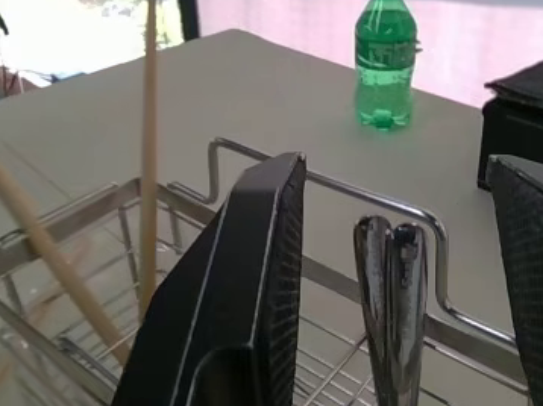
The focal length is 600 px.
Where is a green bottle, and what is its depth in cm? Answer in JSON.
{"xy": [384, 26], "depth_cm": 62.8}
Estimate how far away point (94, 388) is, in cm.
20.5
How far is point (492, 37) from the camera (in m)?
0.907
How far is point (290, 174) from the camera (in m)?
0.088
